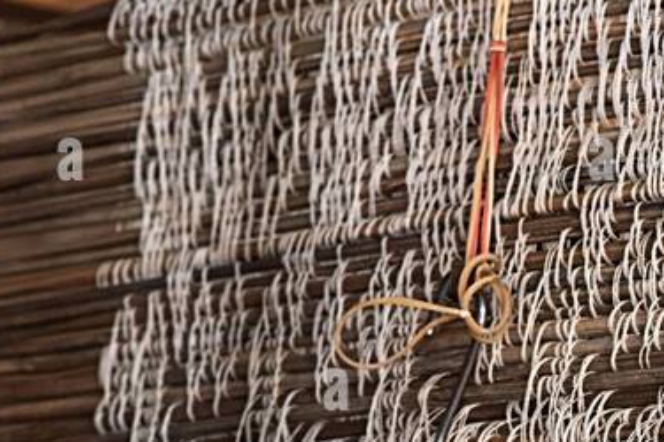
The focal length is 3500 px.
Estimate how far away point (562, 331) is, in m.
1.229
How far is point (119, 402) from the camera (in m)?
1.350
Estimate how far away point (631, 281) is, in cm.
121.9
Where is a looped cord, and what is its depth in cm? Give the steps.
Pixel: (464, 308)
Endpoints: (335, 349), (509, 292)
Apparent size = sqrt((509 - 335)^2 + (349 - 292)^2) = 183 px
True size: about 6.5 cm
Depth = focal length * true size / apparent size = 3500 * 6.5 / 183 = 124.3 cm
